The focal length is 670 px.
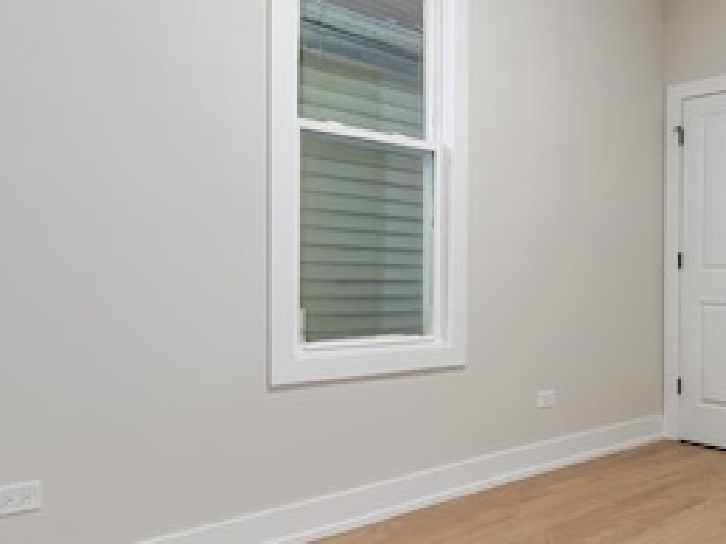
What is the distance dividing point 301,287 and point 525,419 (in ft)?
4.80

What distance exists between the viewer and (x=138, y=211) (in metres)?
2.38

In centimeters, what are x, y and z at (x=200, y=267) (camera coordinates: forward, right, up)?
(249, -54, 1)

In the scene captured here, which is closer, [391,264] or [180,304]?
[180,304]

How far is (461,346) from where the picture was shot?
317cm

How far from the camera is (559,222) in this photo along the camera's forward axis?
3.61 meters

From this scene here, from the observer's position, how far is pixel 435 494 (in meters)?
3.05

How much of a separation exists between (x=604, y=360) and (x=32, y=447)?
2.93 m

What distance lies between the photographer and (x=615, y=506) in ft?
9.53

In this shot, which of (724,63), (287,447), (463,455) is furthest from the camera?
(724,63)

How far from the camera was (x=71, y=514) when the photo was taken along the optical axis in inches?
88.6

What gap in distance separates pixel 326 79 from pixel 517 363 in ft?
5.50

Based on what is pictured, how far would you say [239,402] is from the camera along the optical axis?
101 inches

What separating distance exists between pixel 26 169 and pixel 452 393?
194 cm

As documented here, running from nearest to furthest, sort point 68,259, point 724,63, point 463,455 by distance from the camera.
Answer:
point 68,259
point 463,455
point 724,63

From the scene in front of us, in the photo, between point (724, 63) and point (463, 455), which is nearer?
point (463, 455)

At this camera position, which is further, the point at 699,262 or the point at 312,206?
the point at 699,262

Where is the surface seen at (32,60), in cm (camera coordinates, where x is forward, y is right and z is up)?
(222, -96, 63)

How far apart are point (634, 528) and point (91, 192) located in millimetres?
2401

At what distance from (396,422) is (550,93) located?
76.8 inches

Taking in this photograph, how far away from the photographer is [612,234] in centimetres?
387

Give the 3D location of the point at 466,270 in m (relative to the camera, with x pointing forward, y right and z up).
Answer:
(3.19, 0.53, 0.00)

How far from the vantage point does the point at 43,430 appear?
2.21 metres
